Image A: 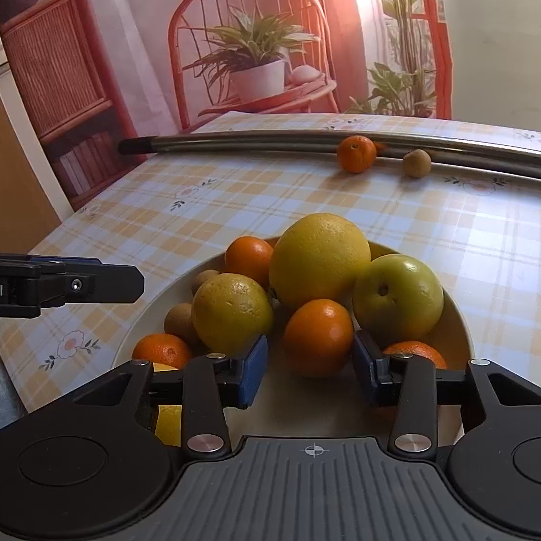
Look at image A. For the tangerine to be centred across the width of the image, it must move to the left.
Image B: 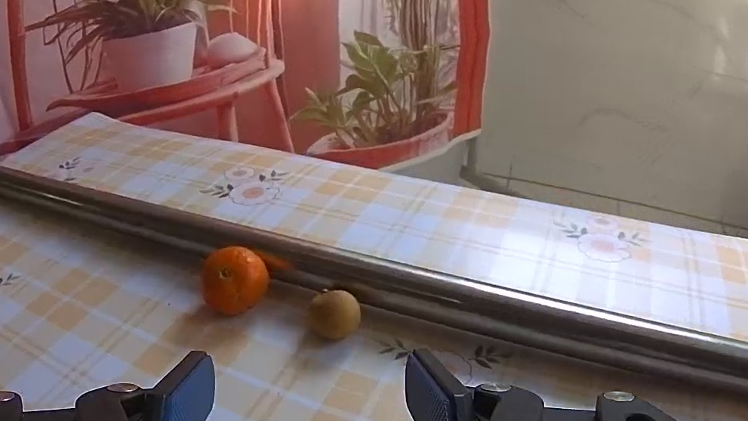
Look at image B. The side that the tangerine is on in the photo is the left.
